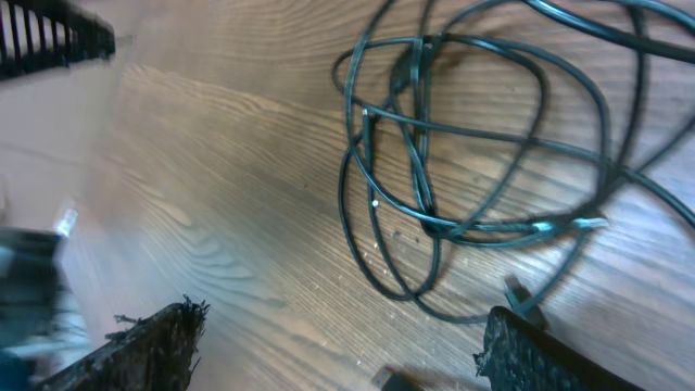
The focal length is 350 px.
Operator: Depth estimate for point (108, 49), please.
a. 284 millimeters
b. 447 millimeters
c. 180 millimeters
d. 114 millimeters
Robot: c
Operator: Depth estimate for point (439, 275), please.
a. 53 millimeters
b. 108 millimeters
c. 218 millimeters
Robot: c
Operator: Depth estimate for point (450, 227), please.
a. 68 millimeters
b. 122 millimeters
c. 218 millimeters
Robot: c
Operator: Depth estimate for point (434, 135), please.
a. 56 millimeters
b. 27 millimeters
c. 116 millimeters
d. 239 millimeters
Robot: d
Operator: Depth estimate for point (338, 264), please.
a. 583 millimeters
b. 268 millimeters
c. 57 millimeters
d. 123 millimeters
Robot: b
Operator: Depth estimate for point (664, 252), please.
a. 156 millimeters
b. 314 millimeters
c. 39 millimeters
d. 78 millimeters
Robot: a
